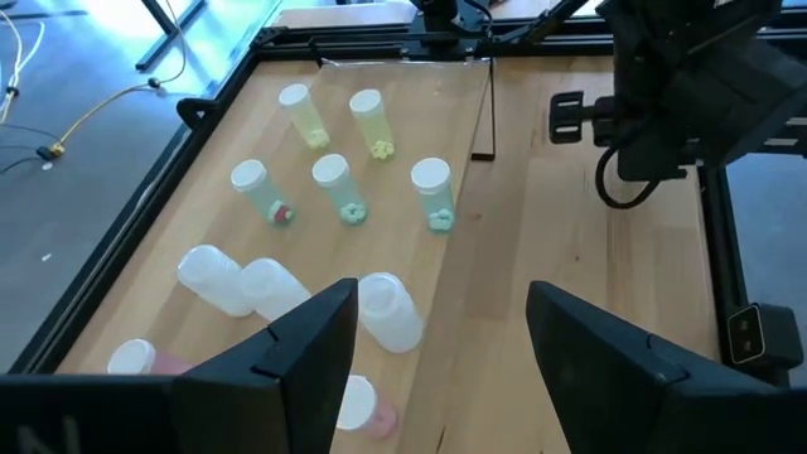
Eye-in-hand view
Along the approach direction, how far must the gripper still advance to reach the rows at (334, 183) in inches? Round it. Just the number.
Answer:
8
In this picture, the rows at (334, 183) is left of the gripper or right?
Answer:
left
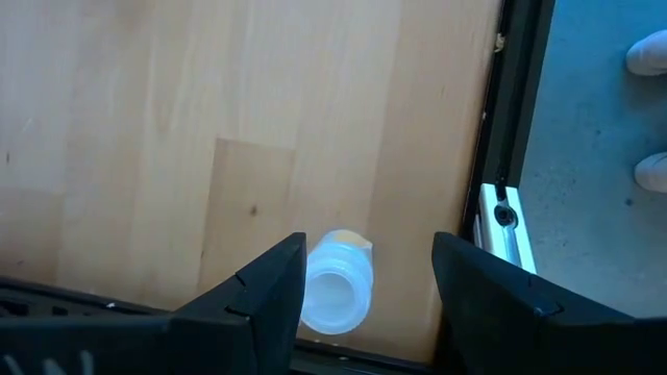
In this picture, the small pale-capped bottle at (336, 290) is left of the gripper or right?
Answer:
left
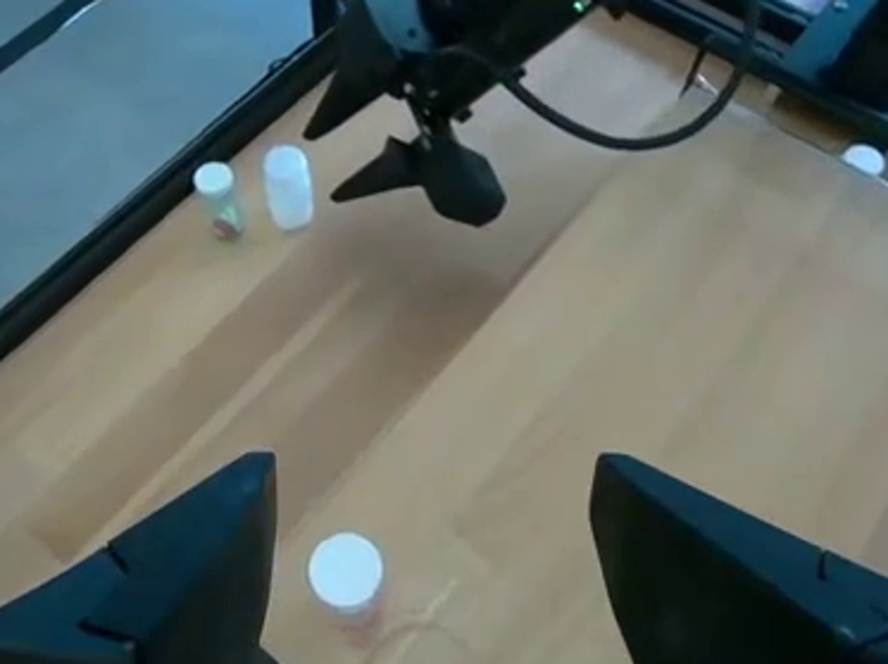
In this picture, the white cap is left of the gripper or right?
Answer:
left
